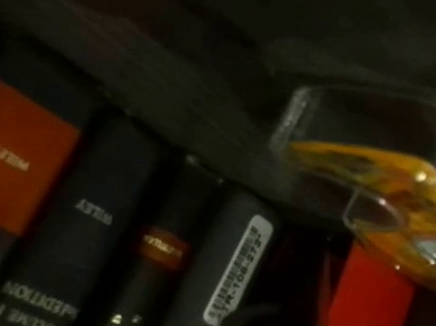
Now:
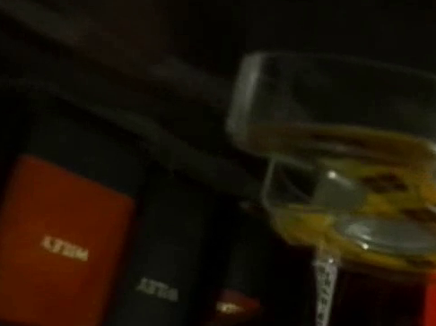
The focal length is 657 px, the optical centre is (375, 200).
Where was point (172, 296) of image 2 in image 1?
[106, 220]
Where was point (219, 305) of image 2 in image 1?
[147, 238]
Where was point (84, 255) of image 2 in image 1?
[24, 166]
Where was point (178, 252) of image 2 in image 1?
[119, 184]
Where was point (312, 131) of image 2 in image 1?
moved
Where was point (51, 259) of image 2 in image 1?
out of view
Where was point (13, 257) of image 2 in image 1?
out of view
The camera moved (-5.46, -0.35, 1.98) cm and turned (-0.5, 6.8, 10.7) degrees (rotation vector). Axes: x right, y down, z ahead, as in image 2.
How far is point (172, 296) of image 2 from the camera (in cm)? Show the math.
In image 1: (106, 220)
Lens distortion: small
With the camera's turn undone = (106, 220) rotated by (0.5, -6.8, -10.7) degrees = (19, 275)
Shift in x = 19 - 172 = -153 px
Pixels from centre = 19 - 375 = -356 px
Depth = (focal length × move right - pixels from centre × move ahead) / shift = (657 × (-5.46) - (-356) × 1.98) / (-153) = (-3587.22 - (-704.88)) / (-153) = -2882.34 / (-153) = 18.8 cm
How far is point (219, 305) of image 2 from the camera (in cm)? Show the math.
In image 1: (147, 238)
Lens distortion: small
With the camera's turn undone = (147, 238) rotated by (0.5, -6.8, -10.7) degrees = (67, 285)
Shift in x = 67 - 219 = -152 px
Pixels from centre = 67 - 375 = -308 px
Depth = (focal length × move right - pixels from centre × move ahead) / shift = (657 × (-5.46) - (-308) × 1.98) / (-152) = (-3587.22 - (-609.84)) / (-152) = -2977.38 / (-152) = 19.6 cm
